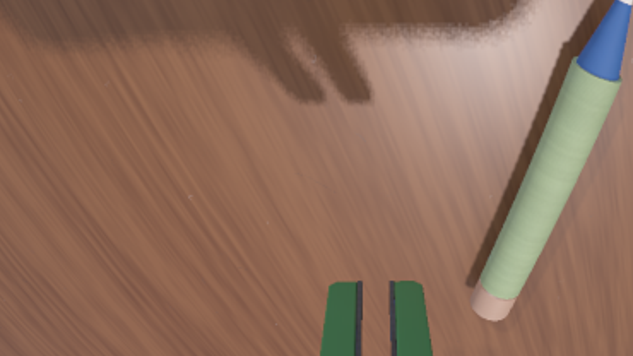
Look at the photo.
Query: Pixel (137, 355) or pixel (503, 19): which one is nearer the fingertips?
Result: pixel (503, 19)
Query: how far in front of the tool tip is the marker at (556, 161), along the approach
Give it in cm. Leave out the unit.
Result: 5
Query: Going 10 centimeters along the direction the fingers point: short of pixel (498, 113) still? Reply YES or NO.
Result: NO.
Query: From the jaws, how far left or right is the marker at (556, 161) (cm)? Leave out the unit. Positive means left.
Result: -6
